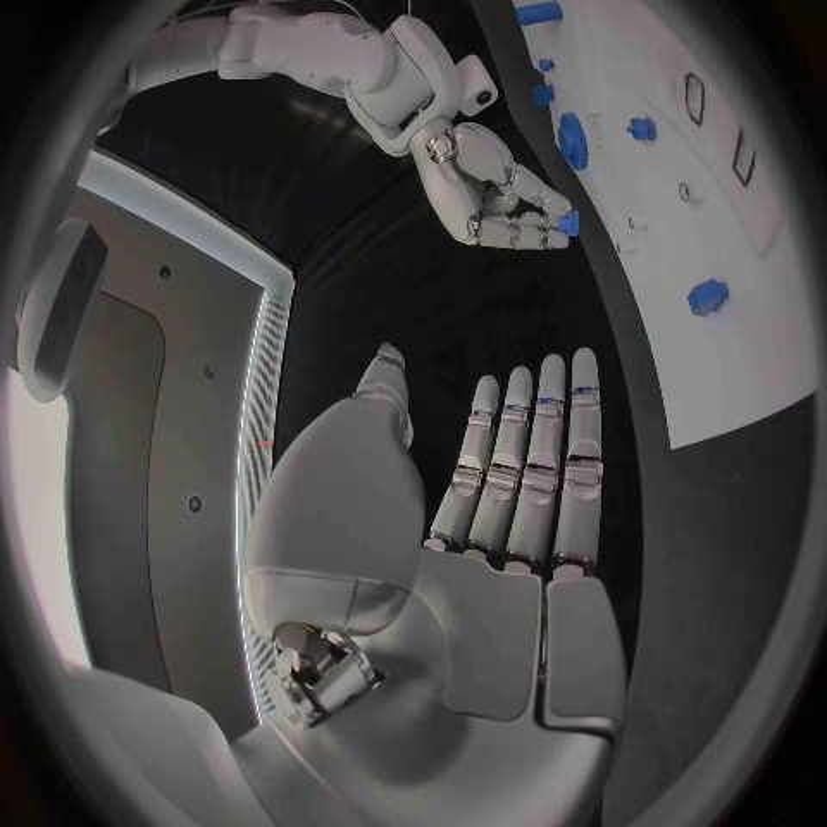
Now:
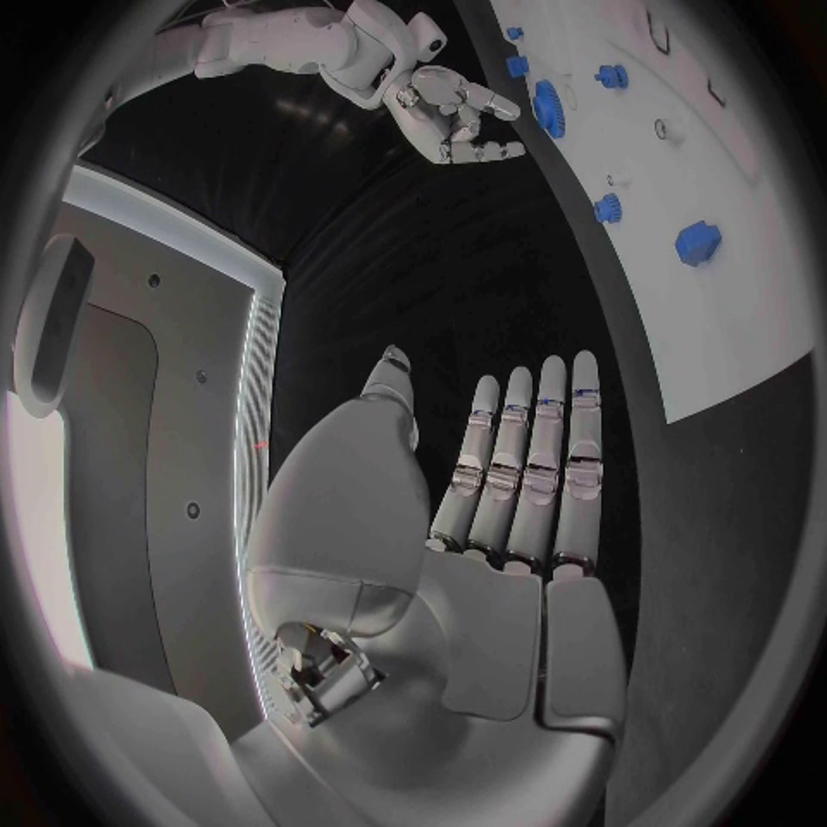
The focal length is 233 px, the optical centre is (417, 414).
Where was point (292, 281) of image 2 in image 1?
[302, 283]
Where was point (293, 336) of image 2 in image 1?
[301, 338]
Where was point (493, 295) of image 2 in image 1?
[504, 310]
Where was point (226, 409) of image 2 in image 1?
[232, 406]
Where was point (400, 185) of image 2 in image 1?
[414, 194]
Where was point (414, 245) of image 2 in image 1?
[426, 256]
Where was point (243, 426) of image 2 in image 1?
[248, 424]
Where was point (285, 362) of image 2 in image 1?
[292, 363]
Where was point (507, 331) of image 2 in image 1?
[517, 347]
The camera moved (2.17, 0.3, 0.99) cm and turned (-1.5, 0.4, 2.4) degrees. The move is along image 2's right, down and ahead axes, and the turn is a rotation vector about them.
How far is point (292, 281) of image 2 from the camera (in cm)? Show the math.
In image 1: (302, 283)
Lens distortion: too large to triangulate
Depth ≈ 141.0 cm
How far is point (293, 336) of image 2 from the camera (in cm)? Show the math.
In image 1: (301, 338)
Lens distortion: too large to triangulate
Depth ≈ 126.0 cm
